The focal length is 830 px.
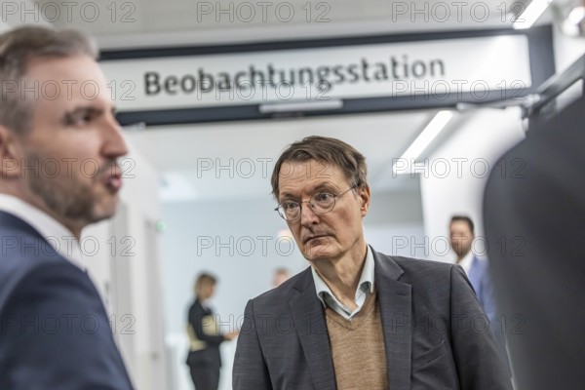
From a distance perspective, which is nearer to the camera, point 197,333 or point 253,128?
point 197,333

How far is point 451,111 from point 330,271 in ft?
11.5

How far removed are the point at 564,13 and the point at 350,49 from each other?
13.2 feet

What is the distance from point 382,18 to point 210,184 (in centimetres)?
742

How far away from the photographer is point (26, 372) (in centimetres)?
66

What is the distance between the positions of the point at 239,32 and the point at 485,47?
5.08ft

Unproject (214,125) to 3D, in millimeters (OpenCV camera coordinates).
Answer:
(-501, -445, 5312)

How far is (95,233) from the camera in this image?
5.73 metres

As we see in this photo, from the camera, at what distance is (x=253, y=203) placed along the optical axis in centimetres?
1342

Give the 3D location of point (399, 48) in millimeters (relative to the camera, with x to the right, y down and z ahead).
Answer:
(669, -919, 5211)

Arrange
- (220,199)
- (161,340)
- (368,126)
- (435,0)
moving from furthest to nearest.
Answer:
1. (220,199)
2. (161,340)
3. (368,126)
4. (435,0)

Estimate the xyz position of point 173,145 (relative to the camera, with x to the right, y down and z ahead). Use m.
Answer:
(-1.18, -0.49, 8.20)

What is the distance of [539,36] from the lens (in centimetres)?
534

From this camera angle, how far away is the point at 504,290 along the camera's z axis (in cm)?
82

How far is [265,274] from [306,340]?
38.8 feet

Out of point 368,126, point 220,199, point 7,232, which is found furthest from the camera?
point 220,199

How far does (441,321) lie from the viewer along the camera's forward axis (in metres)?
1.60

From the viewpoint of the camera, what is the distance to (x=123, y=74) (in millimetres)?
5211

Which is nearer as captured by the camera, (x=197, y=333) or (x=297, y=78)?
(x=297, y=78)

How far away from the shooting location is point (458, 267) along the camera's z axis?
1.67 metres

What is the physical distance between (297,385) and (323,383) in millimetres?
61

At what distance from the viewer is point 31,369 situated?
0.67m

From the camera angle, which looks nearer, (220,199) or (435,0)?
(435,0)
